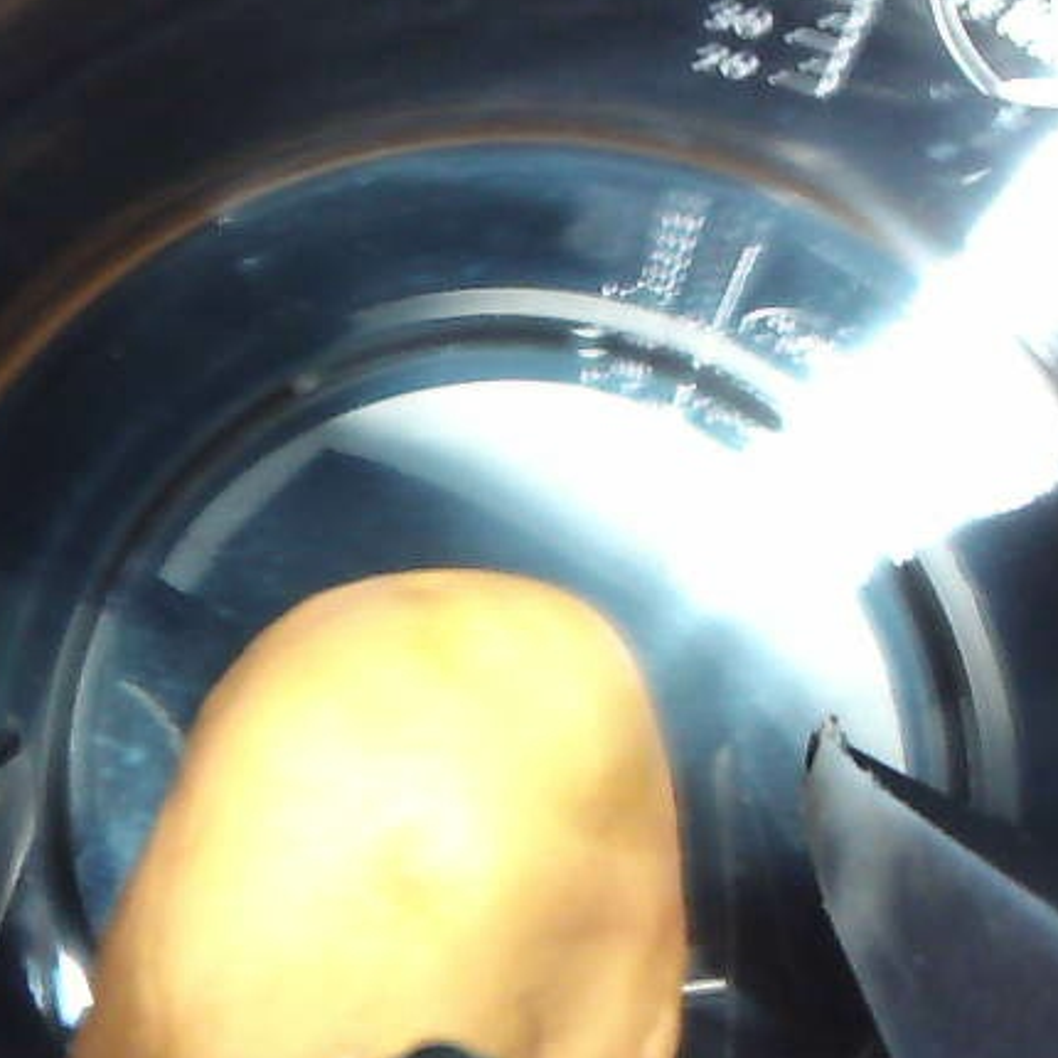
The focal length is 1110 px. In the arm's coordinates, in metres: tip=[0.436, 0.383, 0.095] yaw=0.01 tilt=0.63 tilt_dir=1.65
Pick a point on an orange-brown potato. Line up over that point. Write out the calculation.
Orange-brown potato: pixel (402, 872)
Spot straight below the gripper: (419, 761)
Error right in the picture ≈ 0.000 m
Error up in the picture ≈ -0.011 m
Picture right, in the arm's axes = (cos(yaw), sin(yaw)) = (cos(0.01), sin(0.01)) = (1.000, 0.010)
Picture up, in the arm's axes = (-sin(yaw), cos(yaw)) = (-0.010, 1.000)
Move = error right × picture right + error up × picture up = 0.000 × (1.000, 0.010) + (-0.011) × (-0.010, 1.000) = (0.000, -0.011) m
New position = tip + move = (0.436, 0.383) + (0.000, -0.011) = (0.436, 0.372) m
Length of the move = √(0.000² + (-0.011)²) = 0.011 m
Lined up already (within 0.02 m)? 0.011 < 0.02, so yes
